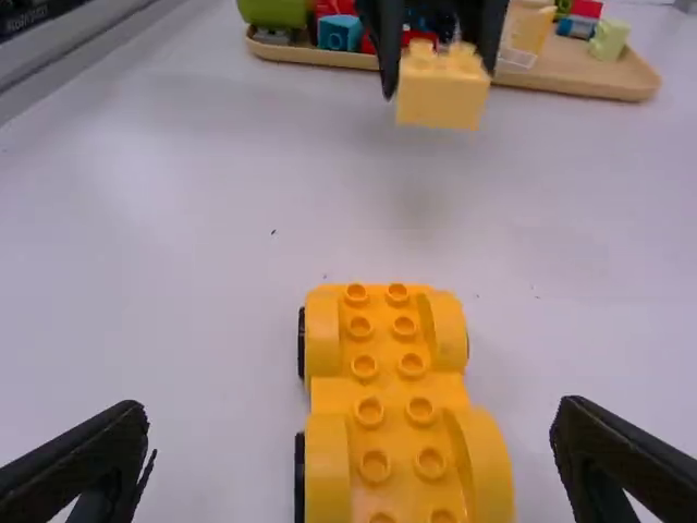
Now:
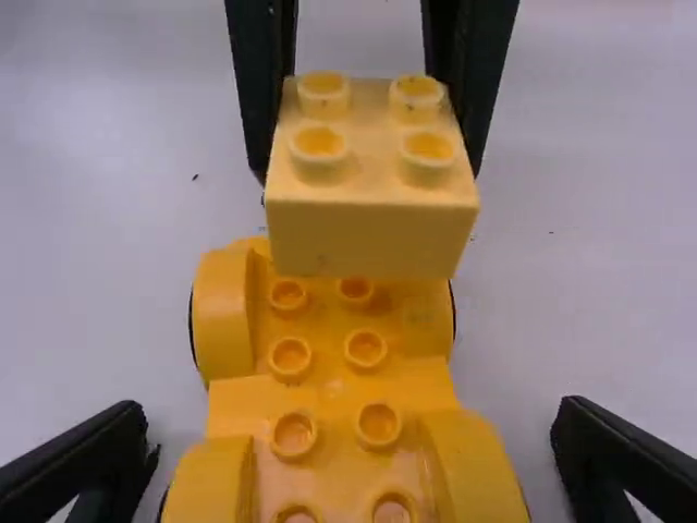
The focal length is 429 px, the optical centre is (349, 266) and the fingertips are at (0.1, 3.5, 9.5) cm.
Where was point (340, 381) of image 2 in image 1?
[395, 384]
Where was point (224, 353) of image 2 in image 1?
[324, 360]
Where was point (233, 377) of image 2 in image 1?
[328, 377]
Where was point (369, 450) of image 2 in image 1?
[415, 426]
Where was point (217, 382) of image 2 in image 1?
[318, 379]
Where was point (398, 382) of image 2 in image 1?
[432, 387]
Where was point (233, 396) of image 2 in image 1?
[329, 388]
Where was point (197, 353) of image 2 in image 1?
[306, 359]
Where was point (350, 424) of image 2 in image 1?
[403, 409]
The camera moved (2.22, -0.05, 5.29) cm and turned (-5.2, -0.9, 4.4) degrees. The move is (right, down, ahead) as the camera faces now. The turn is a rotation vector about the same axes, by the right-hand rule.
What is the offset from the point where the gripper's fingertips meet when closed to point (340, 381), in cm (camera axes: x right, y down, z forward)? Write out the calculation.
In image 1: (395, 384)
Lens distortion: small
Corrected for the turn = (395, 384) rotated by (5.2, 0.9, -4.4) degrees = (408, 339)
Shift in x = 408 - 340 = 68 px
Pixels from centre = 408 - 349 = 59 px
Depth = (focal length * move right - pixels from centre * move ahead) / shift = (429 * 2.22 - 59 * 5.29) / 68 = (952.38 - 312.11) / 68 = 640.27 / 68 = 9.4 cm
Right of the camera = (x - centre x) * depth / focal length = (340 - 349) * 9.4 / 429 = -0.2 cm
Down from the camera = (y - centre y) * depth / focal length = (381 - 266) * 9.4 / 429 = 2.5 cm
From the fingertips = (right, down, depth) - fingertips = (-0.2, 2.5, 9.4) - (0.1, 3.5, 9.5) = (-0.3, -1.0, -0.1) cm
Between the fingers? yes
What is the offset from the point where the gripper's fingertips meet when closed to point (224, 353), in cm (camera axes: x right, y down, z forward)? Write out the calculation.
In image 1: (324, 360)
Lens distortion: small
Corrected for the turn = (324, 360) rotated by (5.2, 0.9, -4.4) degrees = (337, 321)
Shift in x = 337 - 224 = 113 px
Pixels from centre = 337 - 349 = -12 px
Depth = (focal length * move right - pixels from centre * move ahead) / shift = (429 * 2.22 - (-12) * 5.29) / 113 = (952.38 - (-63.48)) / 113 = 1015.86 / 113 = 9.0 cm
Right of the camera = (x - centre x) * depth / focal length = (224 - 349) * 9.0 / 429 = -2.6 cm
Down from the camera = (y - centre y) * depth / focal length = (353 - 266) * 9.0 / 429 = 1.8 cm
From the fingertips = (right, down, depth) - fingertips = (-2.6, 1.8, 9.0) - (0.1, 3.5, 9.5) = (-2.7, -1.7, -0.5) cm
Between the fingers? maybe
